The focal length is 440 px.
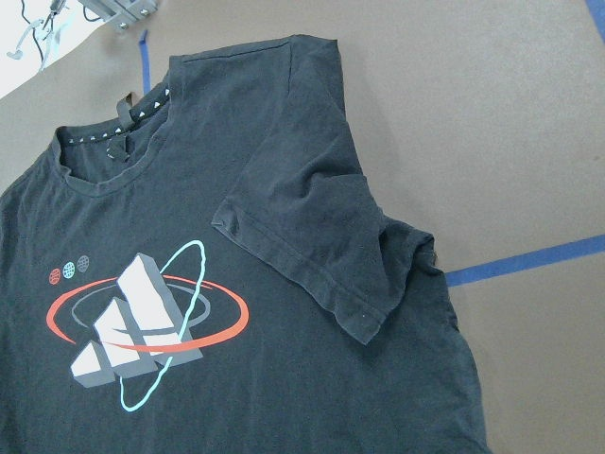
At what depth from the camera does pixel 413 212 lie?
0.316 meters

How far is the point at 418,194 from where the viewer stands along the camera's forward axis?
1.041ft

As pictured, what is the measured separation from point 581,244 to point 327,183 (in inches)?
6.55

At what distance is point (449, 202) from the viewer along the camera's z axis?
0.306 m

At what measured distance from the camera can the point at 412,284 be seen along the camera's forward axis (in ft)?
0.970

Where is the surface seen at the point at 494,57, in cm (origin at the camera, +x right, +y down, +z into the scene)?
(13.8, -12.2, 31.5)

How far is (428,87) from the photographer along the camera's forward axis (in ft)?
1.094

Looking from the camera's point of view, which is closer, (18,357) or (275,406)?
(275,406)

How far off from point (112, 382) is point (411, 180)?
32.8 cm

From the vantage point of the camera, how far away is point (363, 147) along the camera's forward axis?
34.7cm

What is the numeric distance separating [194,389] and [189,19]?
37.9 cm

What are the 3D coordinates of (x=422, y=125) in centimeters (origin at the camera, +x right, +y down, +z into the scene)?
(8.9, -7.5, 32.9)

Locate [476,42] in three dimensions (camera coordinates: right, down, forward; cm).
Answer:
(12.9, -13.6, 32.4)

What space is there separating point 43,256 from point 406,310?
16.43 inches

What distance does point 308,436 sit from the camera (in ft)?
1.025

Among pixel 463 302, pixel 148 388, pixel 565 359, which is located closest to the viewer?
pixel 565 359

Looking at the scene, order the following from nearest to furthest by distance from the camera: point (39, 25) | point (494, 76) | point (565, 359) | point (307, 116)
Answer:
point (565, 359)
point (494, 76)
point (307, 116)
point (39, 25)

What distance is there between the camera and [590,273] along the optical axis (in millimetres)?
260

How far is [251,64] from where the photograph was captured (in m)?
0.414

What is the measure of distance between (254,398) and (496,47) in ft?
1.044

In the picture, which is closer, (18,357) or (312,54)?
(312,54)

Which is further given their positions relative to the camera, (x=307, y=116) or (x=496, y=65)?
(x=307, y=116)

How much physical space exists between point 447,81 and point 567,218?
130 millimetres
